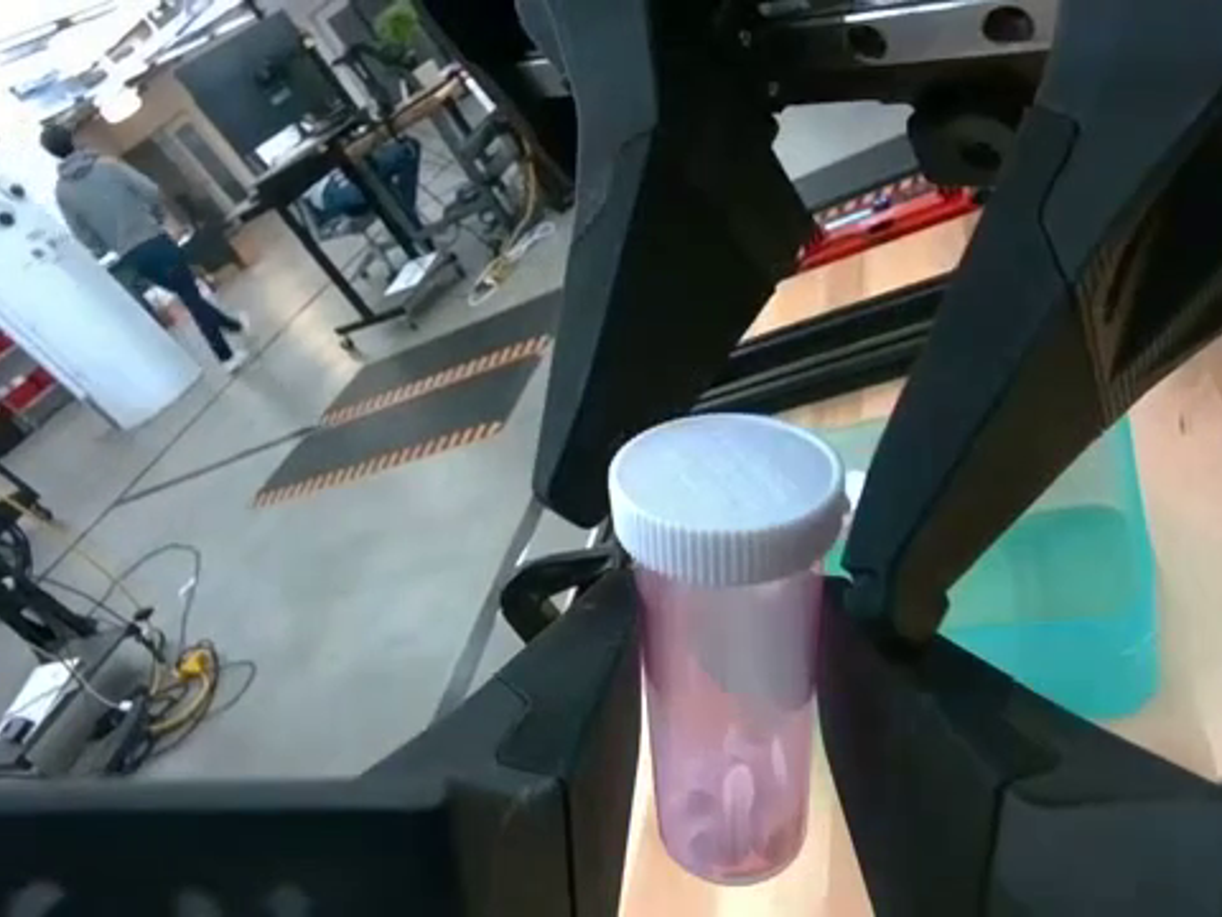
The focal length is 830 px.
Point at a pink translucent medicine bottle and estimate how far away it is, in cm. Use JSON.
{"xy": [724, 689], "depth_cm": 9.4}
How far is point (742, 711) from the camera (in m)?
0.096
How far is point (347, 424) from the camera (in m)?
3.565
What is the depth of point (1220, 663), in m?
0.289
